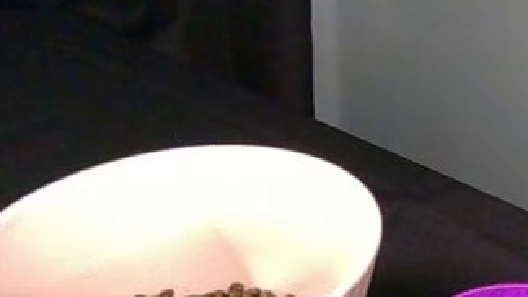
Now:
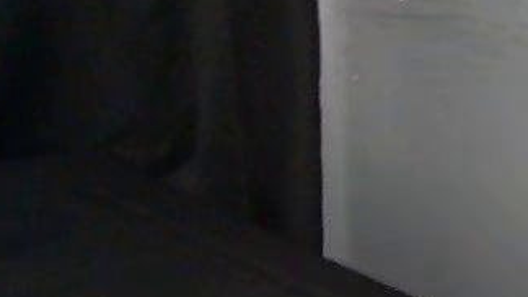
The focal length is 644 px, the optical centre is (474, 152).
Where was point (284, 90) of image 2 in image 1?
out of view
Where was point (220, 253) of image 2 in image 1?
[191, 106]
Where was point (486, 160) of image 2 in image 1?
[485, 31]
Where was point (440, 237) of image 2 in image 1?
[435, 115]
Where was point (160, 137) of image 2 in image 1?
out of view
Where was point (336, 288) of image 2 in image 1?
[313, 142]
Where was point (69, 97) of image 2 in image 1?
out of view
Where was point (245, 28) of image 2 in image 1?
out of view
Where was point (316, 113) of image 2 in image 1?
out of view
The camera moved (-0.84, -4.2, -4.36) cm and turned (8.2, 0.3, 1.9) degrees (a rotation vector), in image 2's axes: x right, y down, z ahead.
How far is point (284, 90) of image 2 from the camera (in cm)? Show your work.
Match in image 1: out of view, so can't triangulate
Depth by eye: about 84.7 cm
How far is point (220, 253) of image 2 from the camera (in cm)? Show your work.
Match in image 1: (191, 106)
Lens distortion: small
Corrected for the turn = (191, 106) rotated by (-8.2, -0.3, -1.9) degrees = (187, 208)
Parallax in y = 208 - 253 = -45 px
Pixels from centre = 208 - 152 = 56 px
Depth = (focal length * move down - pixels from centre * move ahead) / parallax = (644 * (-4.2) - 56 * (-4.36)) / (-45) = (-2704.8 - (-244.16)) / (-45) = -2460.64 / (-45) = 54.7 cm
